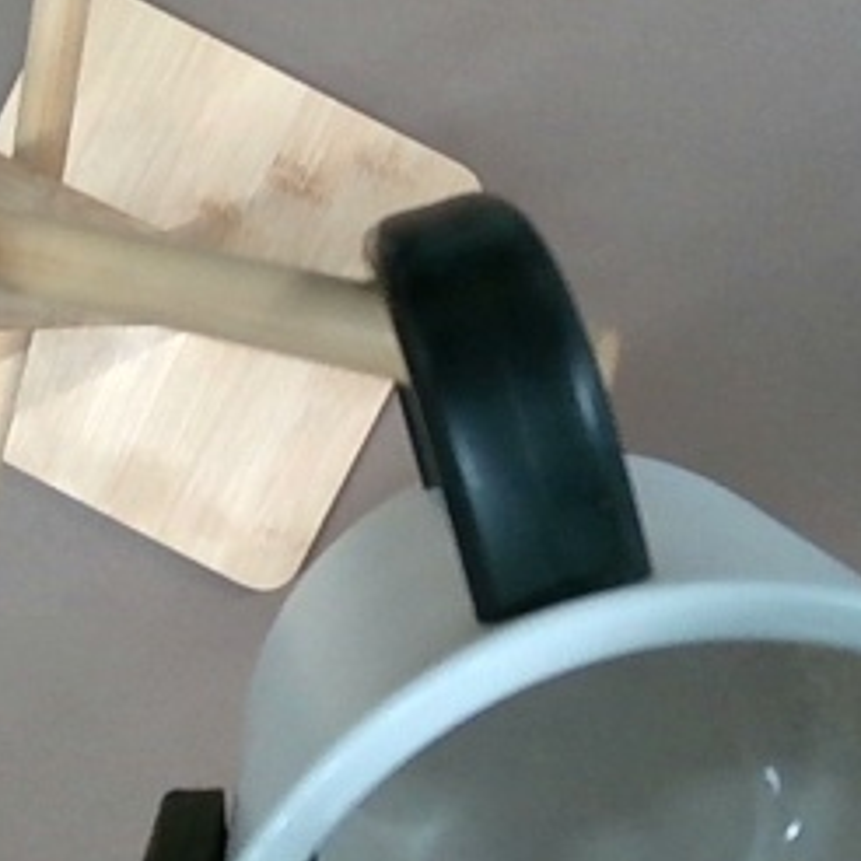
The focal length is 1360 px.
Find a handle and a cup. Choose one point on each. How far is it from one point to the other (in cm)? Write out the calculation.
Handle: at (505, 404), depth: about 11.8 cm
Cup: at (708, 775), depth: about 19.2 cm
Gap across the image: about 6.6 cm
Depth gap = 19.2 - 11.8 = 7.4 cm
Straight-line distance = sqrt(gap across the image^2 + depth gap^2) = sqrt(6.6^2 + 7.4^2) = 9.9 cm
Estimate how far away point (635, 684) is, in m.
0.193
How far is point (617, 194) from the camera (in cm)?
46.6
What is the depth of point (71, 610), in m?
0.479
